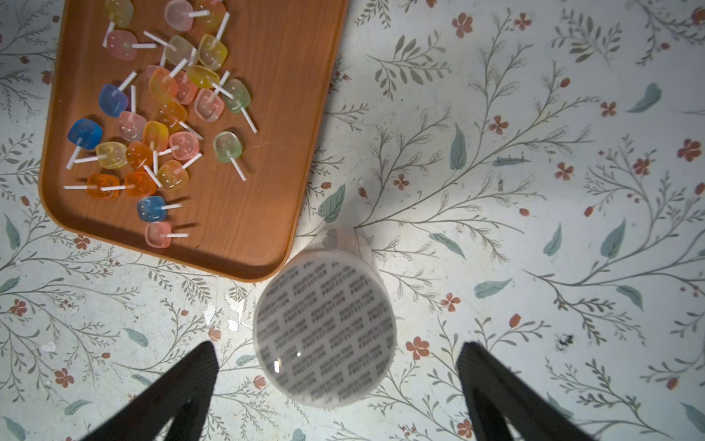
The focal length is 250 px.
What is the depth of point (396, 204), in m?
0.206
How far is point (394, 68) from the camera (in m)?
0.200
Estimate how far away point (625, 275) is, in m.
0.199
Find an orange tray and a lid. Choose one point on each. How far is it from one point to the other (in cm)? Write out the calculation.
Orange tray: at (238, 218), depth: about 21.2 cm
Lid: at (324, 317), depth: about 9.2 cm
Offset across the image: about 8.9 cm
Depth offset = 21.2 - 9.2 = 12.0 cm
Straight-line distance = sqrt(offset across the image^2 + depth offset^2) = sqrt(8.9^2 + 12.0^2) = 14.9 cm
